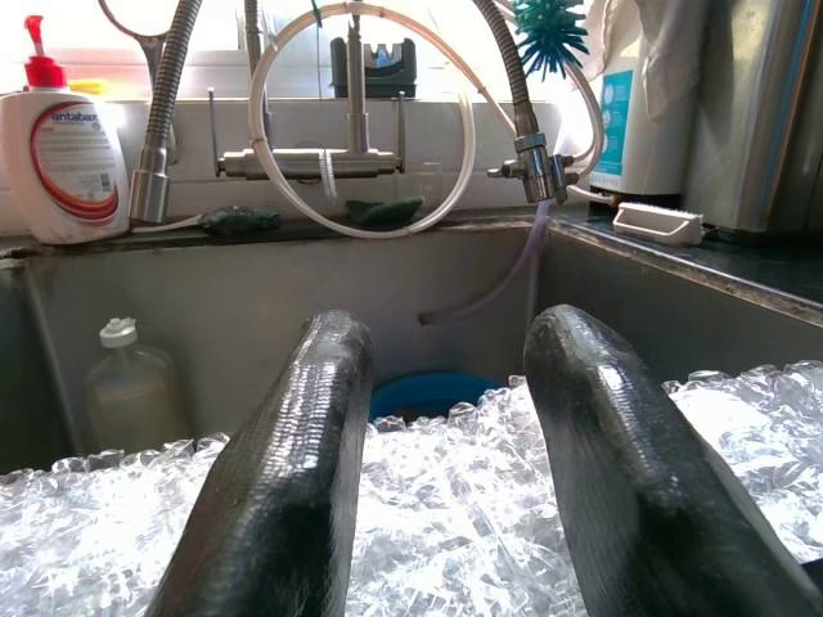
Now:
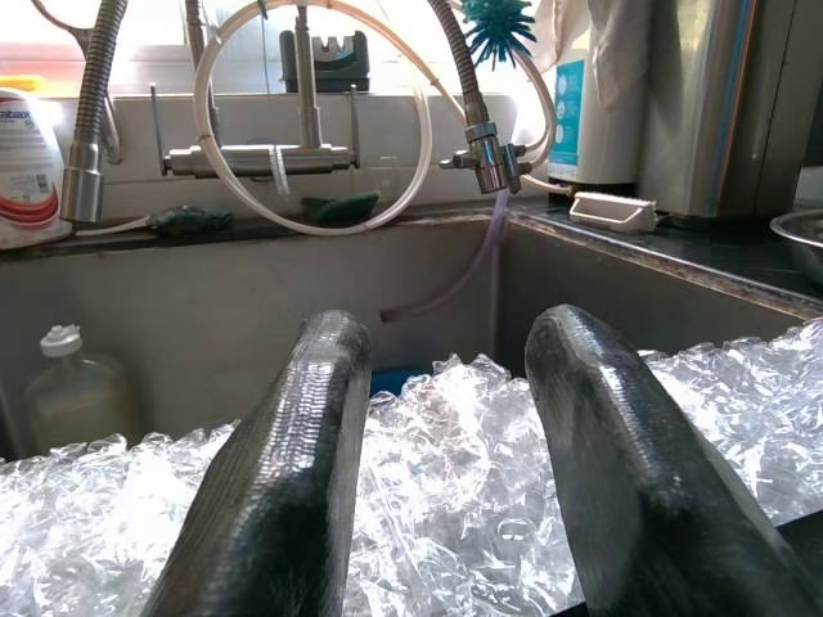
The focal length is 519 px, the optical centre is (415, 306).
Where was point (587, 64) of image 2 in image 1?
[635, 75]
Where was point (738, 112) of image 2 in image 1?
[793, 126]
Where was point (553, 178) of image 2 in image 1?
[595, 186]
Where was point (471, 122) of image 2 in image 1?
[520, 133]
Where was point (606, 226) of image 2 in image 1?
[650, 238]
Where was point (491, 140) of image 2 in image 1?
[540, 151]
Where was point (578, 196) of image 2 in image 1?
[621, 206]
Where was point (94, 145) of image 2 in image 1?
[163, 150]
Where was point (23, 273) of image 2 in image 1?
[85, 266]
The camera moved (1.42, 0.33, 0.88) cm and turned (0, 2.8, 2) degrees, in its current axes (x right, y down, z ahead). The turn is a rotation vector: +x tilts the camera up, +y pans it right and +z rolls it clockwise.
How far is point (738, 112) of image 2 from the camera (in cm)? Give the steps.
Same point in image 1: (793, 126)
Lens distortion: small
Corrected for the turn = (793, 126) rotated by (0, -2.8, -2) degrees = (749, 120)
Disparity in x = 749 - 738 = 11 px
Pixels from centre = 749 - 415 = 334 px
Depth = (focal length · move right - pixels from centre · move ahead) / disparity = (519 · 1.42 - 334 · 0.88) / 11 = (736.98 - 293.92) / 11 = 443.06 / 11 = 40.3 cm
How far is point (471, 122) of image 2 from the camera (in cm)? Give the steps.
Same point in image 1: (520, 133)
Lens distortion: small
Corrected for the turn = (520, 133) rotated by (0, -2.8, -2) degrees = (488, 131)
Disparity in x = 488 - 471 = 17 px
Pixels from centre = 488 - 415 = 73 px
Depth = (focal length · move right - pixels from centre · move ahead) / disparity = (519 · 1.42 - 73 · 0.88) / 17 = (736.98 - 64.24) / 17 = 672.74 / 17 = 39.6 cm
